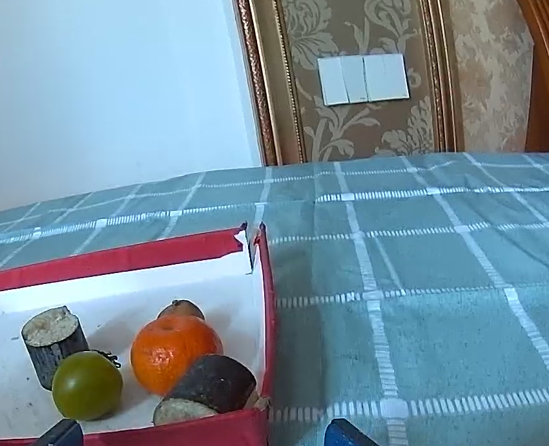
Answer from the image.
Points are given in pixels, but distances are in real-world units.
dist the point at <112, 93> to the point at <19, 186>:
26.5 centimeters
the point at <2, 419> distance from viewpoint:
21.1 centimeters
camera-to-point at <112, 93> distance:
86.8 centimeters
